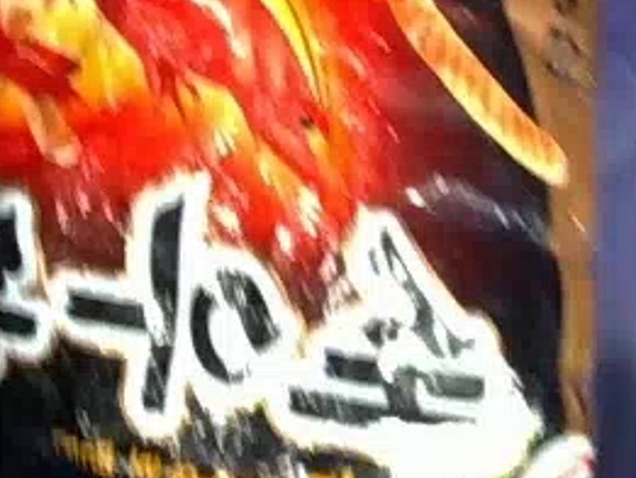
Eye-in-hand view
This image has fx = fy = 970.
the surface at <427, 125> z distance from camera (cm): 18.8
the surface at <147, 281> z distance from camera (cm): 18.0
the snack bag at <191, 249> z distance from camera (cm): 18.0
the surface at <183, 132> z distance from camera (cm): 18.0
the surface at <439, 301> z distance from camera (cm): 18.4
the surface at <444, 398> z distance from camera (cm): 18.3
